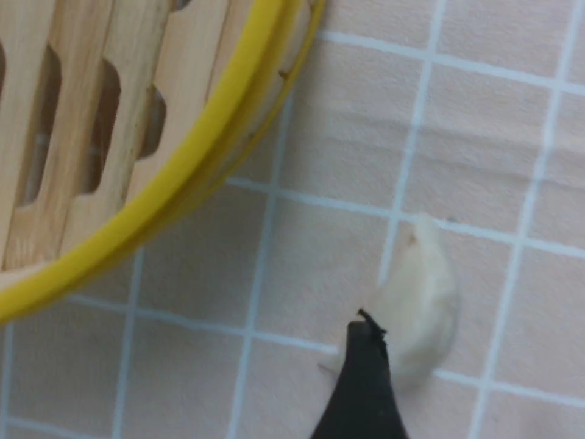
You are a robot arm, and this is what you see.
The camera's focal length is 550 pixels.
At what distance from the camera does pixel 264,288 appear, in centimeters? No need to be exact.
19 cm
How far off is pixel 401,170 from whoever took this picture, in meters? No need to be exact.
0.19 m
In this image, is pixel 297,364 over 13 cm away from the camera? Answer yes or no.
Yes
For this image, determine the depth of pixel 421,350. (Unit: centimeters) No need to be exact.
18 cm
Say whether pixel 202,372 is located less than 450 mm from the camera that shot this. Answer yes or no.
Yes
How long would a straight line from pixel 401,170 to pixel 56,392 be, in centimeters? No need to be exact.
14 cm
